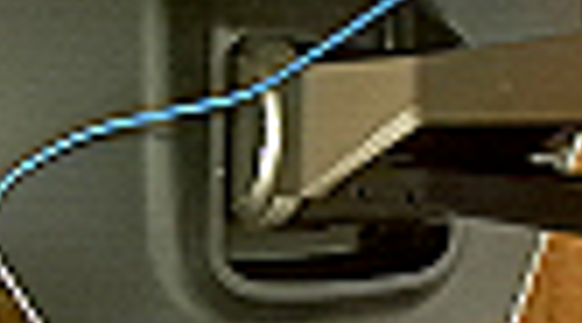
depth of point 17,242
Close to 37.5 cm.
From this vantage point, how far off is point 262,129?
It's 36.7 cm away.
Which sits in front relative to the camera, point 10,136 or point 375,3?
Point 10,136, I think.
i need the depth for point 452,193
Its depth is about 33.3 cm.
